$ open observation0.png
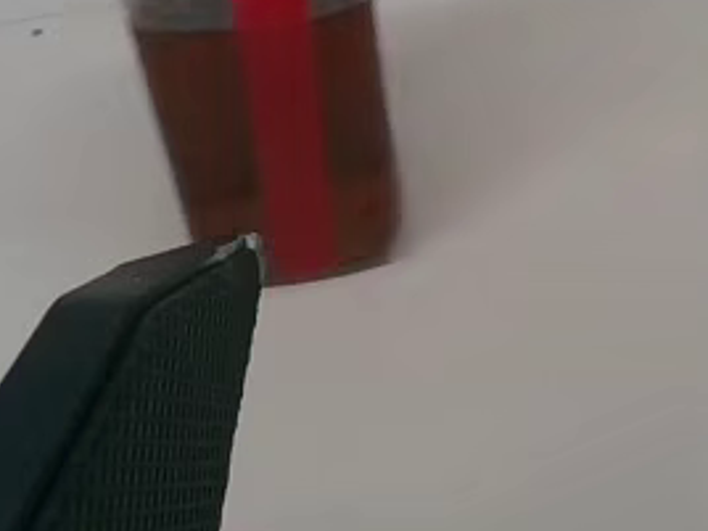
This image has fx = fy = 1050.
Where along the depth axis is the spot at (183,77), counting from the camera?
189 mm.

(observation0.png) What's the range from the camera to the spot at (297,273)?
Maybe 218 mm.

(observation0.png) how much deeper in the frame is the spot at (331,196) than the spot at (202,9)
I'd say 27 mm.

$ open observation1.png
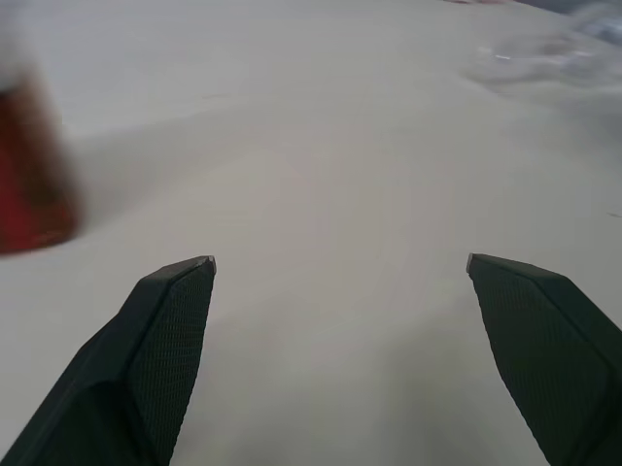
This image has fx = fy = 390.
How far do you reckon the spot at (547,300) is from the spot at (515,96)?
About 339 mm.

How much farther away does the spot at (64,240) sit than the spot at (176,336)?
Depth difference is 92 mm.

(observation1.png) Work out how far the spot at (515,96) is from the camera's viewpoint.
Approximately 345 mm.

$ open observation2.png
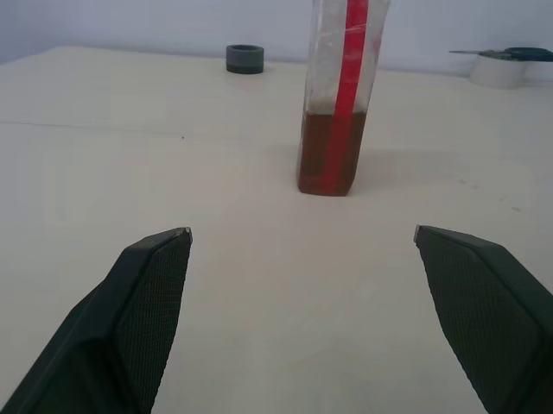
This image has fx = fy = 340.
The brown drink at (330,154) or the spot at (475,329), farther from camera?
the brown drink at (330,154)

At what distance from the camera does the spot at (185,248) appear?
That's 98 mm.

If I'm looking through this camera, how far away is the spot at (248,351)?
I'd estimate 135 mm.

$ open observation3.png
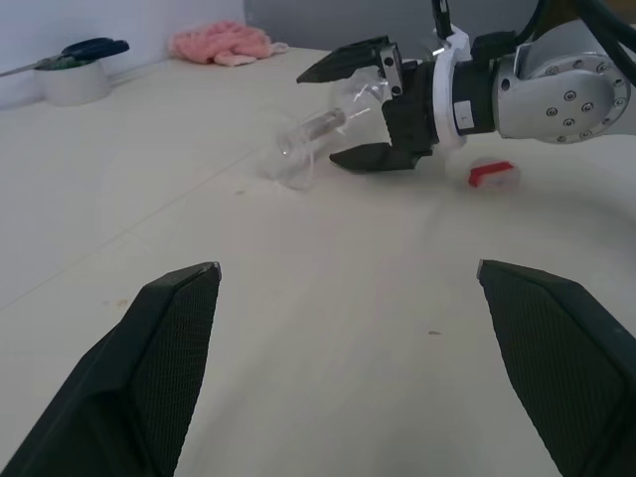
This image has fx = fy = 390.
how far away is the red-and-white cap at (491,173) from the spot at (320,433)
~243 mm

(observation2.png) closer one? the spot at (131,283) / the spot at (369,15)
The spot at (131,283) is closer.

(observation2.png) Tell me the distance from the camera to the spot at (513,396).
63 mm, roughly.

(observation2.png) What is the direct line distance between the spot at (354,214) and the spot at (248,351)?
Somewhere around 142 mm.

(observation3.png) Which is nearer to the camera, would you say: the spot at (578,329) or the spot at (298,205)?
The spot at (578,329) is the nearer one.

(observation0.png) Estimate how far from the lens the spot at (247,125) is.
193 mm.

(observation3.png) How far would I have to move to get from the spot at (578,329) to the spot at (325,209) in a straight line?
roughly 252 mm

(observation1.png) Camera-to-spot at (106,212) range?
Roughly 181 mm from the viewpoint.

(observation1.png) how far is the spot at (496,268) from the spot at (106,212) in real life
Somewhere around 169 mm.

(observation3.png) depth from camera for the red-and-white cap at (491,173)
Roughly 315 mm.

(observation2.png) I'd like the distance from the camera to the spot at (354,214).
248 mm from the camera.

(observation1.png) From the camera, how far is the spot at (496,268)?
Depth: 89 mm.

